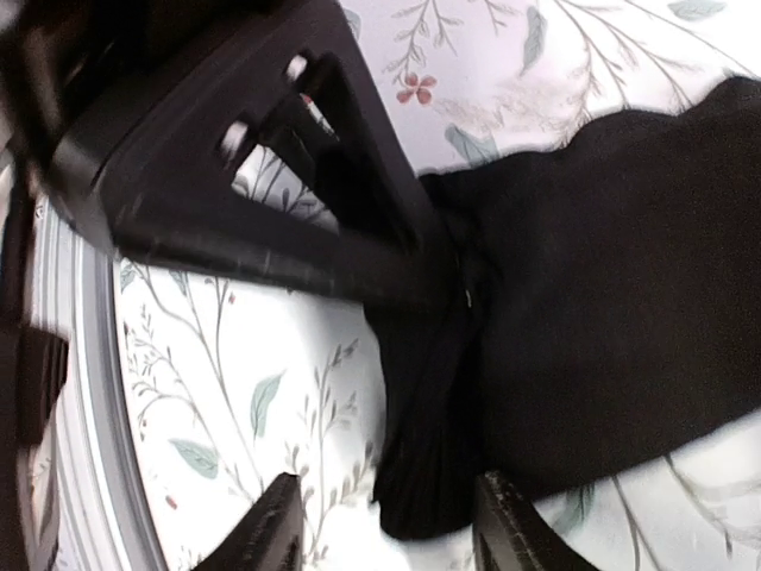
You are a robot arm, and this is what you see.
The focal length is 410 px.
The side-to-side move that centers the gripper on the black fabric located at x=598, y=345 is 5 cm right.
Along the gripper's pointing direction, the black fabric located at x=598, y=345 lies ahead of the fingertips by 1 cm.
In the camera picture, the vertical way to aim at the black fabric located at x=598, y=345 is up.
